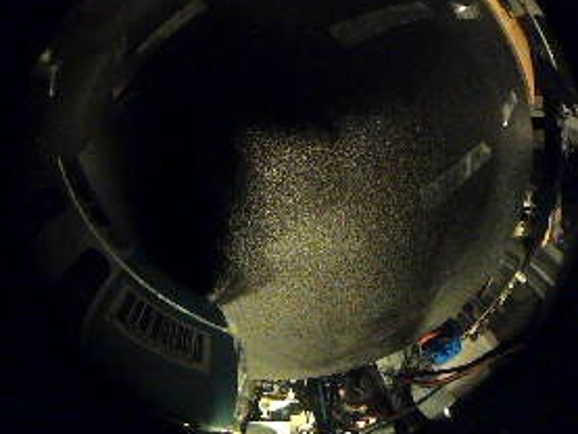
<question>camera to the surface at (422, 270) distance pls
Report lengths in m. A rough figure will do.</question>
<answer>roughly 0.06 m</answer>
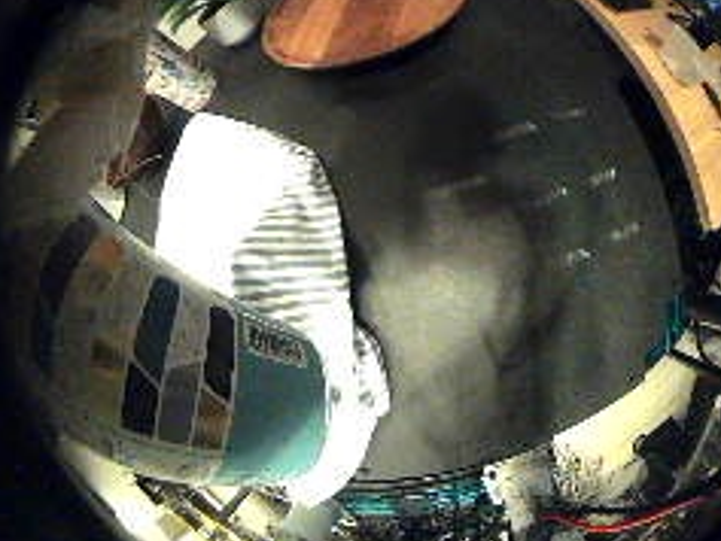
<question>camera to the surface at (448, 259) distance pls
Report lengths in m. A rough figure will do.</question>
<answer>roughly 0.20 m</answer>
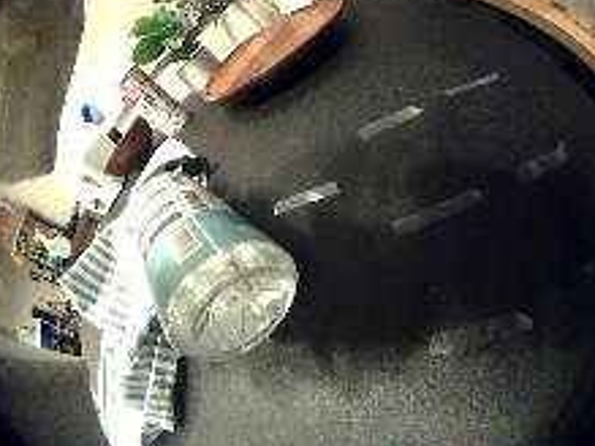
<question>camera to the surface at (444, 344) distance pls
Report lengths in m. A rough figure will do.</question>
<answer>roughly 0.07 m</answer>
